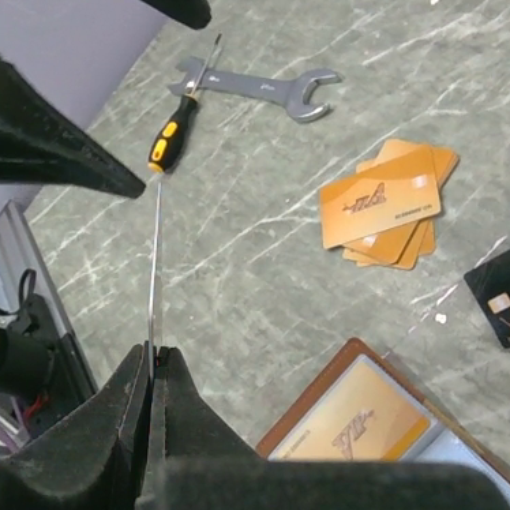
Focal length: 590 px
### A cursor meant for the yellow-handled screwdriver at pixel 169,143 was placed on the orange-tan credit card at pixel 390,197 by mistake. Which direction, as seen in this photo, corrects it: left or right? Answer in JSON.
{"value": "left"}

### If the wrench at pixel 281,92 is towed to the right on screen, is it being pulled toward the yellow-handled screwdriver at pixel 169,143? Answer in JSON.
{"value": "no"}

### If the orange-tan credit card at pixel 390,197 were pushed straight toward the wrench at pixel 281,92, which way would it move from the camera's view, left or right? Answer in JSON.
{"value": "left"}

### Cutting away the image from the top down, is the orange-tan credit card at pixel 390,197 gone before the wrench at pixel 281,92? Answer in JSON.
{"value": "no"}

